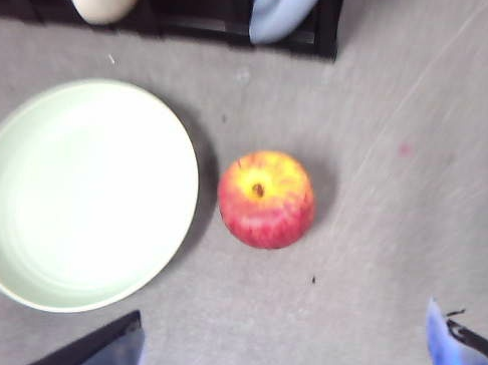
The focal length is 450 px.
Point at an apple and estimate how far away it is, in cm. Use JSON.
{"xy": [266, 198], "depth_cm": 31.6}
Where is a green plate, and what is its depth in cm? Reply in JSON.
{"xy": [81, 194], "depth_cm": 39.9}
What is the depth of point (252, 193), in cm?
32.1
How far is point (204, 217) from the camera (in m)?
0.383
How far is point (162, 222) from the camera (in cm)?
38.0
